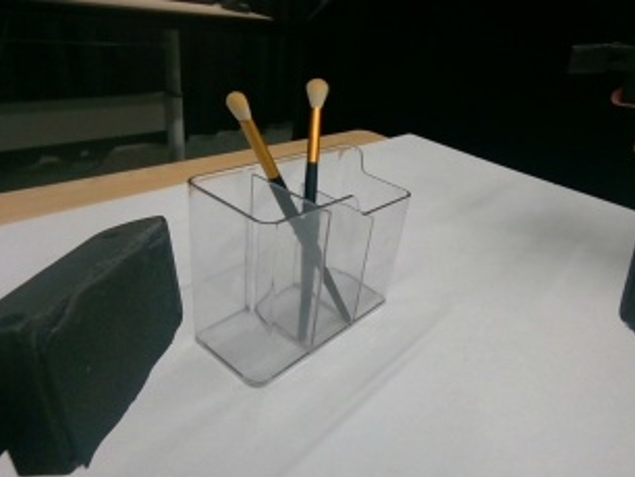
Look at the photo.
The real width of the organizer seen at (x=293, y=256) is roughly 12.9 cm.
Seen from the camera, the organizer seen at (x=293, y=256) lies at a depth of 22.0 cm.
